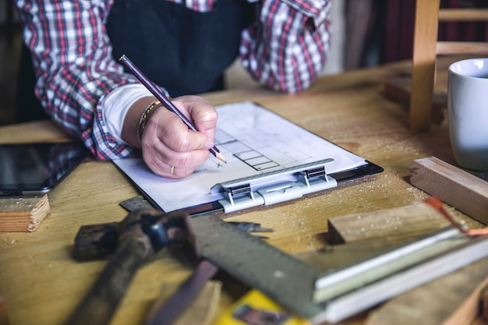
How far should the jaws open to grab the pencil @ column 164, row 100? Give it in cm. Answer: 0.8
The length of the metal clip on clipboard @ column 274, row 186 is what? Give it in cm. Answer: 11.6
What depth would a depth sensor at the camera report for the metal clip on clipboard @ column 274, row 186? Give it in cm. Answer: 80.9
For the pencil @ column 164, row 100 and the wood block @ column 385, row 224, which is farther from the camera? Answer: pencil
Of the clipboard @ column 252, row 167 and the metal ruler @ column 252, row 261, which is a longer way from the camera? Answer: clipboard
